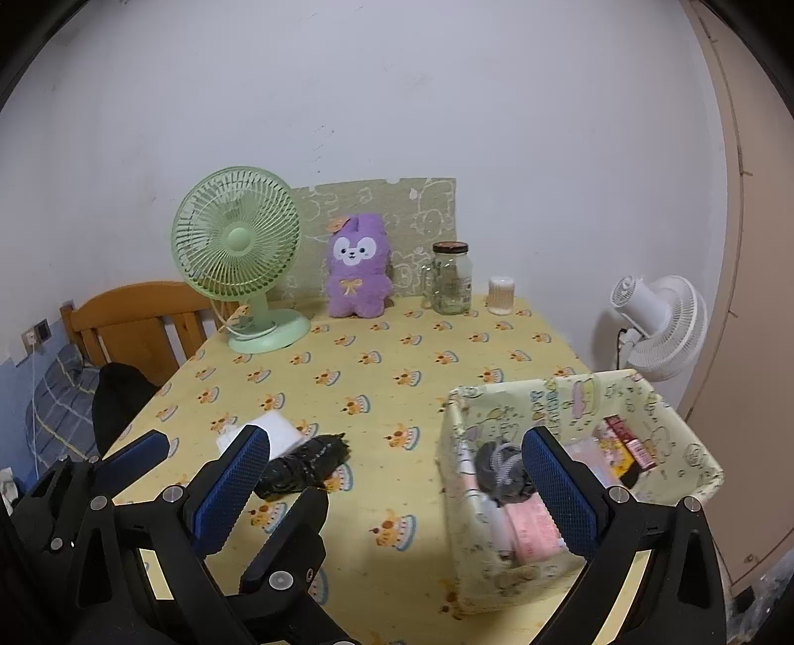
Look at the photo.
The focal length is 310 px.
Q1. Based on the photo, is the purple plush too wide to grip with fingers that open to 5.8 centimetres? True or false?
A1. true

Q2. From the viewpoint of the camera, is the green desk fan to the right or left of the purple plush?
A2. left

Q3. If someone dragged the green desk fan to the purple plush, would that drag bring the object closer to the camera or farther from it?
A3. farther

